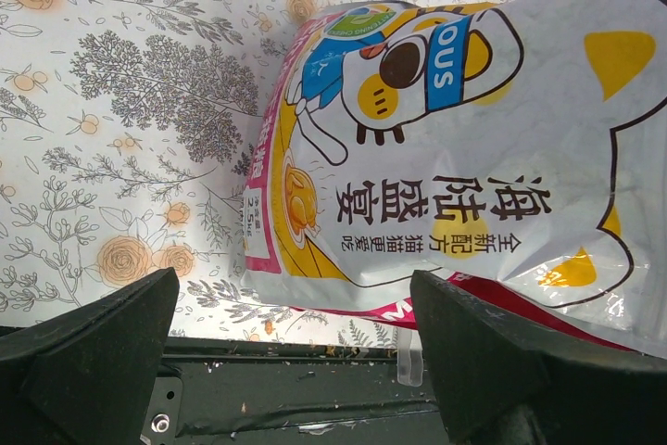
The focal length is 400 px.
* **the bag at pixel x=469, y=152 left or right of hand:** Right.
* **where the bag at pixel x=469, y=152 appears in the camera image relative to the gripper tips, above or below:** Above.
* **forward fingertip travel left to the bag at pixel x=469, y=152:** 0.07m.
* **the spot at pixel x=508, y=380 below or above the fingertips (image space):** Below.
